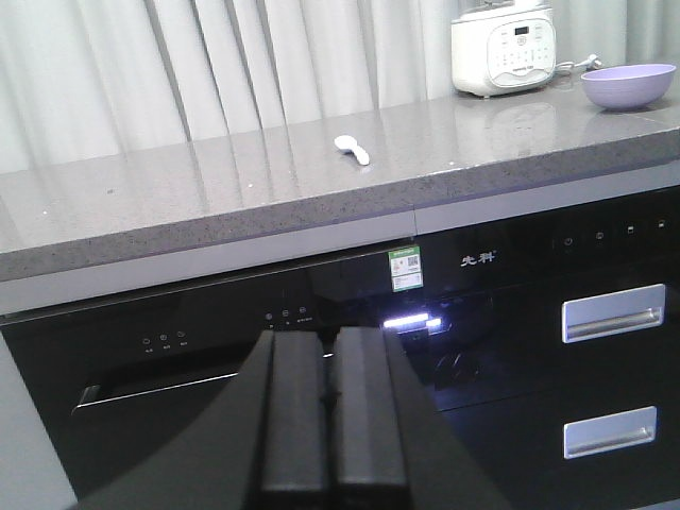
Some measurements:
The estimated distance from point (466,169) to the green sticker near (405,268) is 6.5 inches.
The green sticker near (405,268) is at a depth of 29.9 inches.
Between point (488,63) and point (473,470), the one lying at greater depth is point (488,63).
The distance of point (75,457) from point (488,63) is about 41.1 inches.
